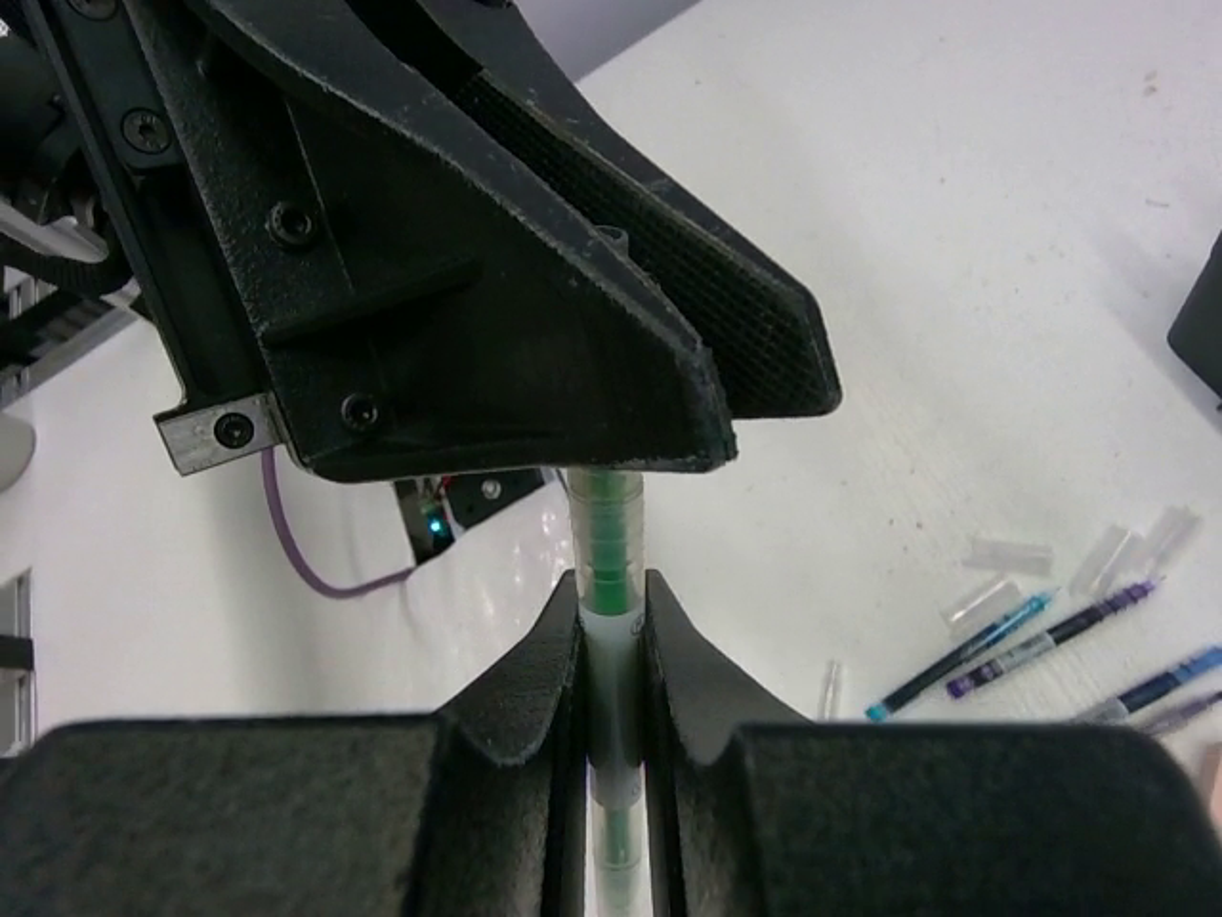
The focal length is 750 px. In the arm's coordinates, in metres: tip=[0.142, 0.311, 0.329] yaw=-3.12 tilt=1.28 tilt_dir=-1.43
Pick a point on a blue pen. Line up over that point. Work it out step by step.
Blue pen: at (1169, 679)
Where the gripper would land: (619, 560)
Offset right in the image ≈ 0.169 m
Offset up in the image ≈ 0.003 m
Image right, in the arm's axes = (cos(yaw), sin(yaw)) = (cos(-3.12), sin(-3.12)) = (-1.000, -0.022)
Image up, in the arm's axes = (-sin(yaw), cos(yaw)) = (0.022, -1.000)
Move = offset right · image right + offset up · image up = 0.169 · (-1.000, -0.022) + 0.003 · (0.022, -1.000) = (-0.169, -0.007) m
Target = tip + move = (0.142, 0.311) + (-0.169, -0.007) = (-0.027, 0.304) m
Length of the move = √((-0.169)² + (-0.007)²) = 0.169 m
Already lined up (within 0.02 m)? 0.169 ≥ 0.02, so no
